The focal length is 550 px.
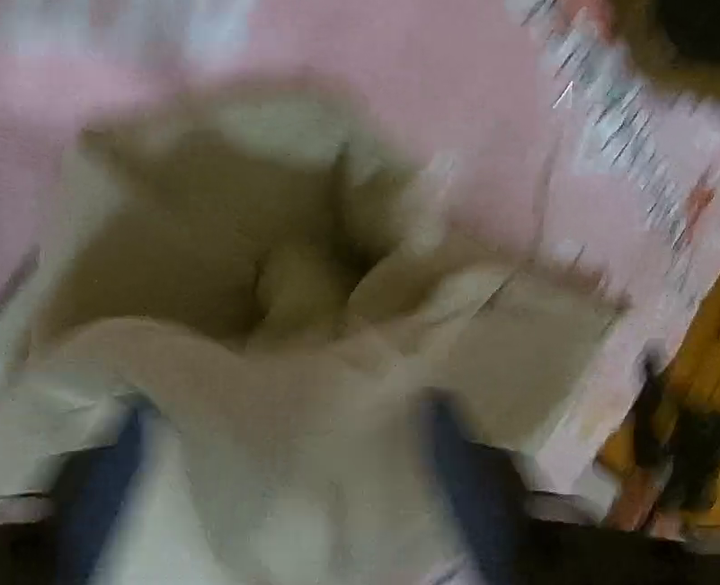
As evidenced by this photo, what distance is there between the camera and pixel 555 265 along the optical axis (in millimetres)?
483

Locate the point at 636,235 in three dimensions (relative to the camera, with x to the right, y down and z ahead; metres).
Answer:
(0.330, -0.063, 0.606)

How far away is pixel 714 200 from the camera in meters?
0.846

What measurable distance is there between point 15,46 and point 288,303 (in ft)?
0.575

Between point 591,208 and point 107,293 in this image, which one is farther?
point 591,208

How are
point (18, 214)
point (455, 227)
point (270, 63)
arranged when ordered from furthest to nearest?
point (455, 227) > point (270, 63) > point (18, 214)

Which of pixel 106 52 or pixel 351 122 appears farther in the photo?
pixel 351 122

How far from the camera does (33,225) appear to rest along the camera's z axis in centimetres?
18.6

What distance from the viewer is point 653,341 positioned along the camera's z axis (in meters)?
0.939

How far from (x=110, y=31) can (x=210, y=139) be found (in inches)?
2.51

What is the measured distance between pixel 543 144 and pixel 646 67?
14.8cm

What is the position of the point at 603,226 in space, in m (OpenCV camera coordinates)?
(0.244, -0.063, 0.520)

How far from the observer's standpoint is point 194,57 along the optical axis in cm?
19.7

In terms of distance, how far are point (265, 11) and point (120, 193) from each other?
95 mm

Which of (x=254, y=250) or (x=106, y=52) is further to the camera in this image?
(x=254, y=250)

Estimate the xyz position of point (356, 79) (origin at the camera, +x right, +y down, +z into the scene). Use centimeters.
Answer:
(0.0, -10.0, 25.2)

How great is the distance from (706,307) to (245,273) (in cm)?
168.6

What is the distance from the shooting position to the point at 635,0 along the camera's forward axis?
13.49 inches

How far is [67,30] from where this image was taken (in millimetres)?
159

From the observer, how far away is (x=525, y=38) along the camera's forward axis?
1.036 feet

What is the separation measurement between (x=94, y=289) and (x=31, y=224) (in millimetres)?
42

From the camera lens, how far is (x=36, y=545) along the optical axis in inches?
2.51

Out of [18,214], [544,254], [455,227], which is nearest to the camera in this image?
[18,214]
